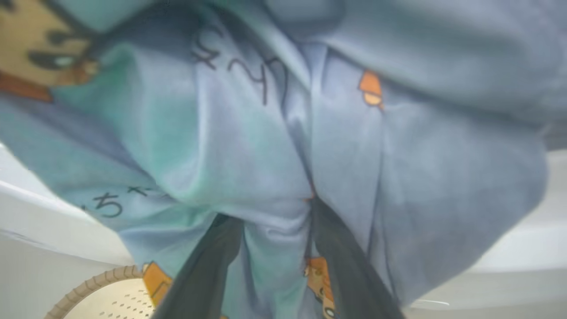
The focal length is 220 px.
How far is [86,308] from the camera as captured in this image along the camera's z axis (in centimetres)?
17.3

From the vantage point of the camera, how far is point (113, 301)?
190 mm
